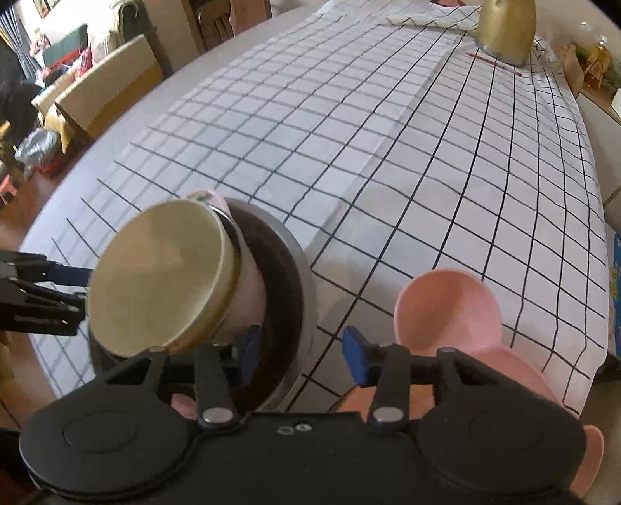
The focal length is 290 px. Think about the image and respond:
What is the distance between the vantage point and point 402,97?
12.74 inches

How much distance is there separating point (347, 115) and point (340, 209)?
0.15m

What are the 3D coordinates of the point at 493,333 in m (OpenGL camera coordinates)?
(0.113, -0.042, -0.144)

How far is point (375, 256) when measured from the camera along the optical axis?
0.22m

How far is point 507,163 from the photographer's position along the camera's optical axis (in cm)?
26.2

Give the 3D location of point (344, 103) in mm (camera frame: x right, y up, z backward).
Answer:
(48, 202, -320)

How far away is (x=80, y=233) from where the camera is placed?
10.32 inches

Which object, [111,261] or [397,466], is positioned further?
[111,261]

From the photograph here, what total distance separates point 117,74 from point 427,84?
1.84m

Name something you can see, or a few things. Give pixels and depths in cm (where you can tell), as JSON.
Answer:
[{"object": "gold kettle", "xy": [504, 30]}, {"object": "pink dish", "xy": [446, 306], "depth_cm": 16.0}]

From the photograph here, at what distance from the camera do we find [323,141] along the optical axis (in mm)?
287

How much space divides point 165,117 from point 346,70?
280 mm

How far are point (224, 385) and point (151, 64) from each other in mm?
2157

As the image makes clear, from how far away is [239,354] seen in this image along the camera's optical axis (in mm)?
89

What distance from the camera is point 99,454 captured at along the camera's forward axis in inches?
1.38

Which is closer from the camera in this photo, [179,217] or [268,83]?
[179,217]

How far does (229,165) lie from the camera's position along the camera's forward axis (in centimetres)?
28.1

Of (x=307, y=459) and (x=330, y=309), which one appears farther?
(x=330, y=309)
